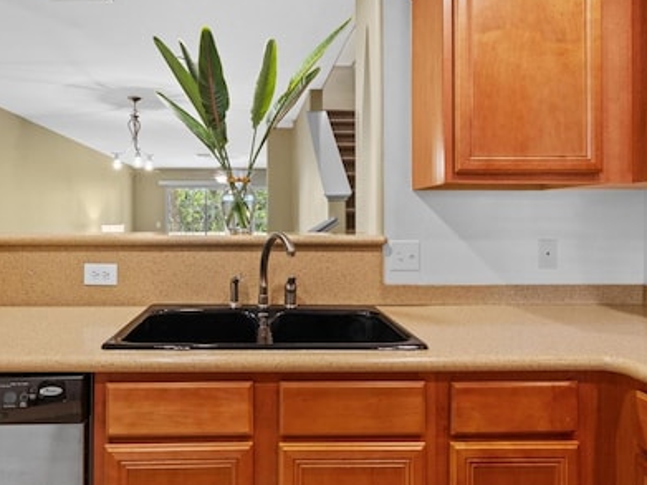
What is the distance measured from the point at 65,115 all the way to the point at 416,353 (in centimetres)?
533

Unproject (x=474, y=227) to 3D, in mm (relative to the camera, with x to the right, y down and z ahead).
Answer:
(533, -56, 2091)

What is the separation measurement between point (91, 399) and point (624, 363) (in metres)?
1.24

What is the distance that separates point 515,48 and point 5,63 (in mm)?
3551

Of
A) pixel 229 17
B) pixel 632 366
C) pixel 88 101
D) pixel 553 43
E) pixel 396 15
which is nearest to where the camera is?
pixel 632 366

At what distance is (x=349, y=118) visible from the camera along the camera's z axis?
13.2 feet

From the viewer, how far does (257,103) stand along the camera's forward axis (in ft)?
7.00

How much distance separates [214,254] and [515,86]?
1116 mm

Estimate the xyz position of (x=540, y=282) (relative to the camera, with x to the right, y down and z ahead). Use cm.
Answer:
(77, 14, 212)

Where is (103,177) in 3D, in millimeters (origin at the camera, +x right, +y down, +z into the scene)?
(-3640, -1067, 8842)

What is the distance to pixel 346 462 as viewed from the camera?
1361 millimetres

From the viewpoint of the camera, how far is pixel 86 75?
13.4 ft

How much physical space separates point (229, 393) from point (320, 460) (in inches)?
10.6

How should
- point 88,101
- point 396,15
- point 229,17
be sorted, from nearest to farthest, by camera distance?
point 396,15 < point 229,17 < point 88,101

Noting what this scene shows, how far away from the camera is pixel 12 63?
3728 mm

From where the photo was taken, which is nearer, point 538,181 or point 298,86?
point 538,181

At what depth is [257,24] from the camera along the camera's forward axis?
3.16 m

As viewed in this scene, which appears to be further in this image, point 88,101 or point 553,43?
point 88,101

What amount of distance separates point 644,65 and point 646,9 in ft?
0.52

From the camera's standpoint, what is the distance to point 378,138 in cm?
208

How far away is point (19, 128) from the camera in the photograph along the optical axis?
563 cm

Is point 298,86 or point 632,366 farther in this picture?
point 298,86

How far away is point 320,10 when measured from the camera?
9.79 ft
